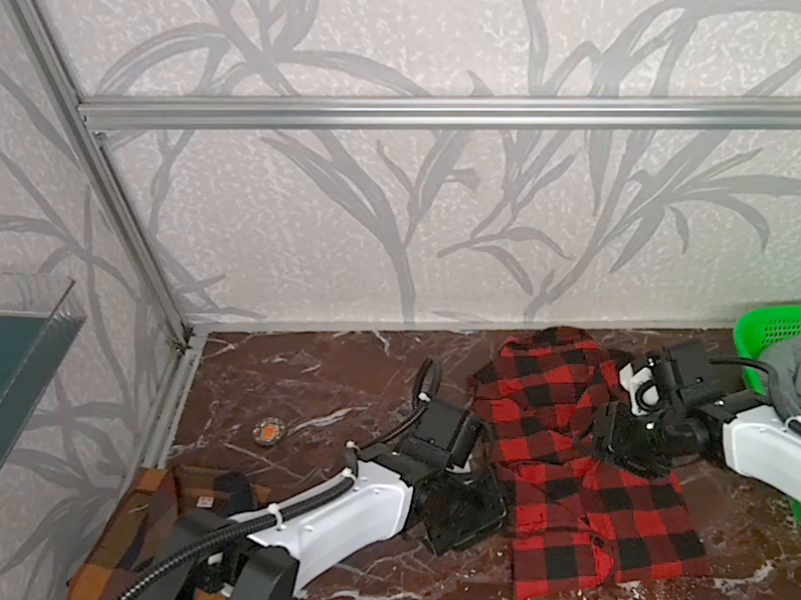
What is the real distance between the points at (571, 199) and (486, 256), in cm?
16.8
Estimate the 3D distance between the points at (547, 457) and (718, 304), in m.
0.460
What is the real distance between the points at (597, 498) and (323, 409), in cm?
45.0
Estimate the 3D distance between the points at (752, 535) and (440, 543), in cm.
43.6
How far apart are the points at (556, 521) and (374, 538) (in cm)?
34.9
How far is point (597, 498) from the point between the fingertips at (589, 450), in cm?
6.5
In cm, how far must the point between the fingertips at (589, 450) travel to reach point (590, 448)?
7.9
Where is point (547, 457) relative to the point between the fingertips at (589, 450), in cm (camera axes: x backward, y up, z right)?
-6.0, -1.5, -5.2
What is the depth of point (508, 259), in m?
1.194
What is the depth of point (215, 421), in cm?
113.1
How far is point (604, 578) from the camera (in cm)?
92.4
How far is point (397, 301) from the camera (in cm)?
125.7
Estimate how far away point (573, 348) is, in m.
1.202
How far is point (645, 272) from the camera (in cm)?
122.0
